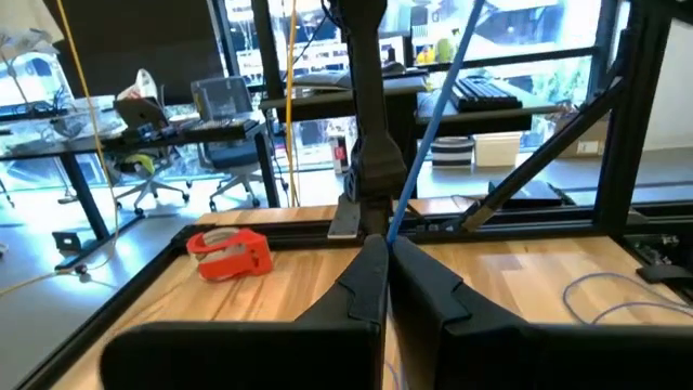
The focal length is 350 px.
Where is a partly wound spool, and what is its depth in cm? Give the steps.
Pixel: (230, 249)
Edges: (194, 257), (267, 247)
Size in the image = √((267 − 194)² + (257 − 247)²) = 74 px
Real size ≈ 11.1 cm
Depth = focal length × real size / size in the image = 350 × 11.1 / 74 = 52.5 cm
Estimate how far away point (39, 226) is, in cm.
301.3
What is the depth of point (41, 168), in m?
3.456
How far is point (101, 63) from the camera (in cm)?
305.9
